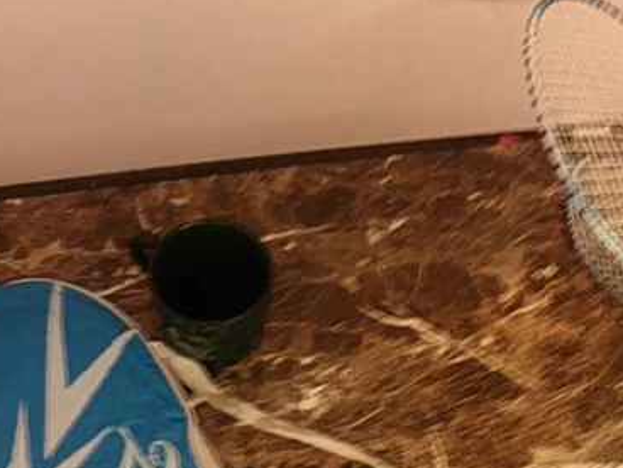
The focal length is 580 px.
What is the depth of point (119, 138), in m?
0.562
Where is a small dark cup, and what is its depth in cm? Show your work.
Pixel: (209, 270)
Opposite edges: (188, 224), (242, 358)
Size in pixels = sqrt((242 - 188)**2 + (358 - 224)**2) = 144 px
Real size ~ 10.9 cm
Depth = focal length * real size / size in pixels = 580 * 10.9 / 144 = 43.9 cm
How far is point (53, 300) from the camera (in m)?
0.445
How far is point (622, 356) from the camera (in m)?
0.458
